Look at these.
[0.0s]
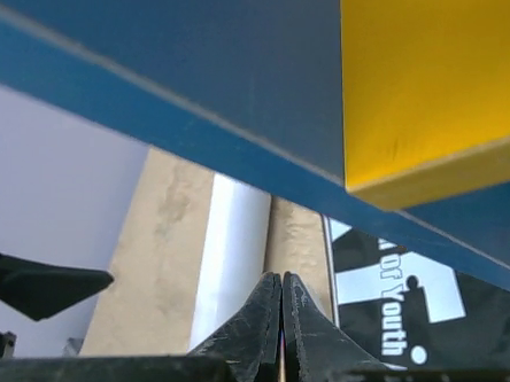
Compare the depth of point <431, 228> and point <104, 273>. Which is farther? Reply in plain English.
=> It would be point <104, 273>.
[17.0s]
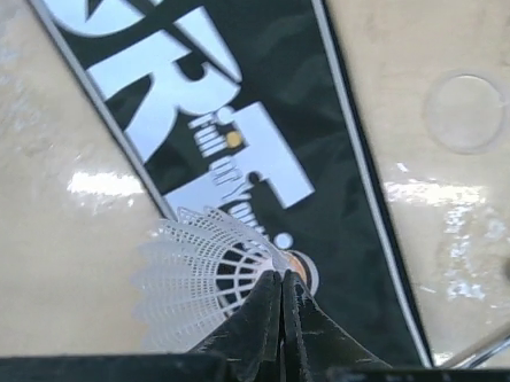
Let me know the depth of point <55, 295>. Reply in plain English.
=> It's about 0.372 metres away.
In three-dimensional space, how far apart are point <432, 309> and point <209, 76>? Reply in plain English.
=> ~0.251 metres
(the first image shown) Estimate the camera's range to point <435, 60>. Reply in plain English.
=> The depth is 0.067 metres.
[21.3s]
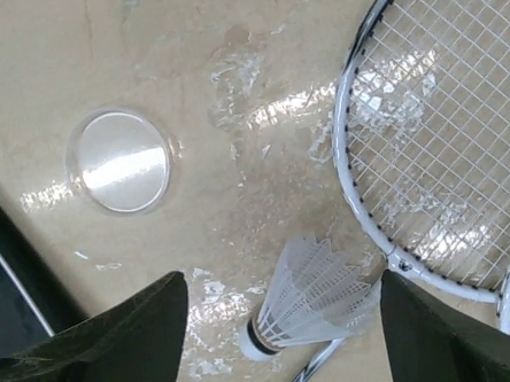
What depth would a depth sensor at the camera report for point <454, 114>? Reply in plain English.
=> I'd say 0.239 metres.
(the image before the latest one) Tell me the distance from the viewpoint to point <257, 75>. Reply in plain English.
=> Approximately 0.357 metres.
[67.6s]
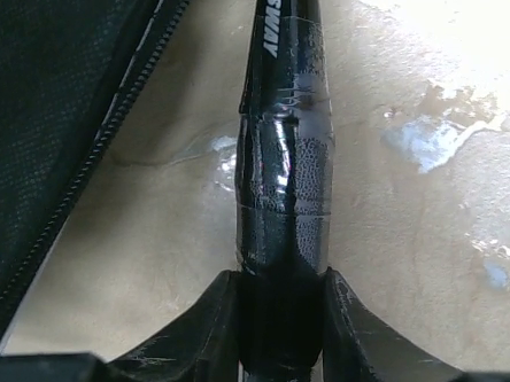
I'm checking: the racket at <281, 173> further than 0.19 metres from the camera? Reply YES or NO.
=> NO
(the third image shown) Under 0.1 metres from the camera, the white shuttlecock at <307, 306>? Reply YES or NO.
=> NO
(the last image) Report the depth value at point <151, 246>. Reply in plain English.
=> Close to 0.165 metres.
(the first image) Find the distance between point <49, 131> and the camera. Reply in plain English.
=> Approximately 0.722 metres.
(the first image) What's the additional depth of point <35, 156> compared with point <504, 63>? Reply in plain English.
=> Point <35, 156> is 0.657 metres farther back.
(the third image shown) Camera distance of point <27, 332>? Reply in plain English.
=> 0.286 metres or so.
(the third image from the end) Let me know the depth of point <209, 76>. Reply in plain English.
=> 0.358 metres, roughly.
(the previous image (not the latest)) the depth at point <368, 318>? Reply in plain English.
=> Its depth is about 0.260 metres.
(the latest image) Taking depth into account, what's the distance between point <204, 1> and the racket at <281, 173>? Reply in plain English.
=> I'd say 0.063 metres.
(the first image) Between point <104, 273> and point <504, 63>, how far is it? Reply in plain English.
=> Around 0.342 metres.
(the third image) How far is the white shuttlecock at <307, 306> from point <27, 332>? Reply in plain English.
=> roughly 0.180 metres
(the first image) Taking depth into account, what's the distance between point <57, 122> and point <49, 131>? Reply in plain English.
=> Approximately 0.019 metres.
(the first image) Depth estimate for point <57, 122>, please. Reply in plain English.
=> About 0.728 metres from the camera.
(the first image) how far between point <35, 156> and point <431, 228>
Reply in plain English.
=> Roughly 0.730 metres in a straight line.
